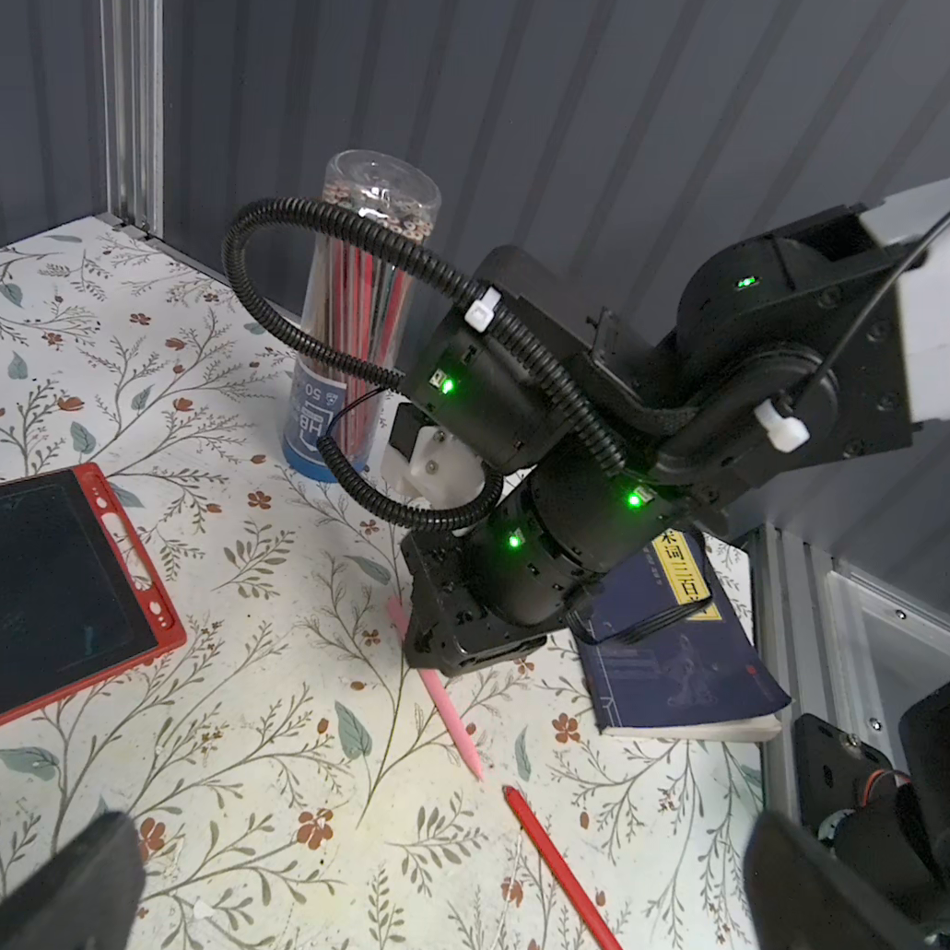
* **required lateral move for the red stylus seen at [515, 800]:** Right.
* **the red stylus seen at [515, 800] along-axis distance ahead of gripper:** 6.7 inches.
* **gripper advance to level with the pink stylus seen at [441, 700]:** 8.5 inches.
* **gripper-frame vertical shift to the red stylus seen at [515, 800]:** 8.2 inches down.
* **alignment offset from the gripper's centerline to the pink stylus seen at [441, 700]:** 0.1 inches to the right and 7.3 inches down.
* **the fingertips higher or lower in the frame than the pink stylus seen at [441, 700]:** Lower.
